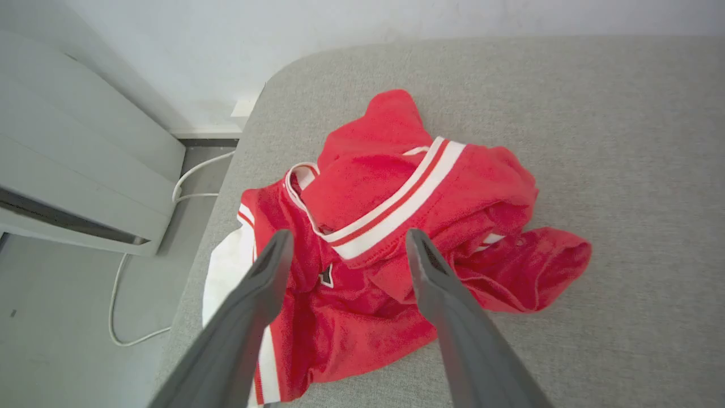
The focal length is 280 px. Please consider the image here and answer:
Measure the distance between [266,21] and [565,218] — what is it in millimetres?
515

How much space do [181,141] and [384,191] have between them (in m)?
0.94

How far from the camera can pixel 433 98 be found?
0.927 feet

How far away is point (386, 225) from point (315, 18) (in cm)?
43.1

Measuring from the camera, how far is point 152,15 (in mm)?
470

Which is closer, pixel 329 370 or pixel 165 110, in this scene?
pixel 329 370

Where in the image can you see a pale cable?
[112, 305]

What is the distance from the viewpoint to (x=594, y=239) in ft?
0.61

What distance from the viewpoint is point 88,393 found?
0.63 meters

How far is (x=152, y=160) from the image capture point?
2.458 feet

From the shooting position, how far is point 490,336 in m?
0.06

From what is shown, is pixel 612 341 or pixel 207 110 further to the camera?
pixel 207 110

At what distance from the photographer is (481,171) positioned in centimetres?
15.5

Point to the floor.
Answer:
(51, 346)

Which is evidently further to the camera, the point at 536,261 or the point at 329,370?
the point at 329,370

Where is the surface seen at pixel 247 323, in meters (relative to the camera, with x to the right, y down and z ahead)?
(-0.028, 0.027, 0.068)

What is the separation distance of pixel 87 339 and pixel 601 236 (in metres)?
1.08

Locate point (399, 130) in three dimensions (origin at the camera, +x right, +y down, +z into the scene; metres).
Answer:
(0.030, -0.070, 0.224)

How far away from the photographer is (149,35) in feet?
1.67
